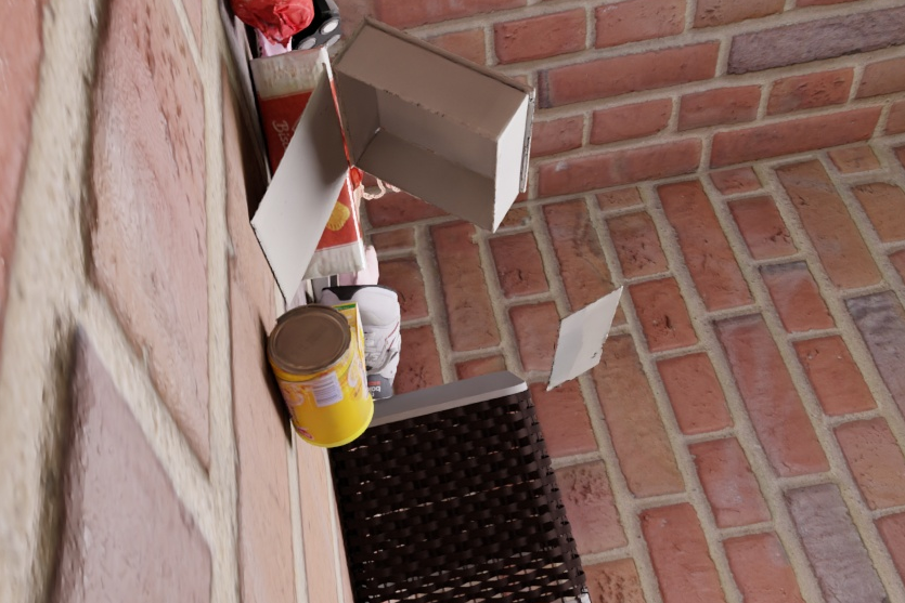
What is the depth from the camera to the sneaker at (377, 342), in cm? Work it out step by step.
Edge pixels: (328, 287), (390, 397)
Real span across the view: about 15.3 cm
Span in pixels = sqrt((390 - 328)^2 + (397 - 287)^2) = 126 px
Focal length: about 990 px
Depth = focal length * real span / span in pixels = 990 * 15.3 / 126 = 120.2 cm
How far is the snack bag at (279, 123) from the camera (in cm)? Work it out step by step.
Edge pixels: (288, 52), (329, 277)
Real span across the view: about 22.6 cm
Span in pixels = sqrt((329 - 288)^2 + (277 - 52)^2) = 229 px
Depth = focal length * real span / span in pixels = 990 * 22.6 / 229 = 97.7 cm
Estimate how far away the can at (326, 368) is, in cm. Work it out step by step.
Edge pixels: (320, 304), (320, 447)
Real span across the view: about 11.1 cm
Span in pixels = 447 - 304 = 143 px
Depth = focal length * real span / span in pixels = 990 * 11.1 / 143 = 76.8 cm
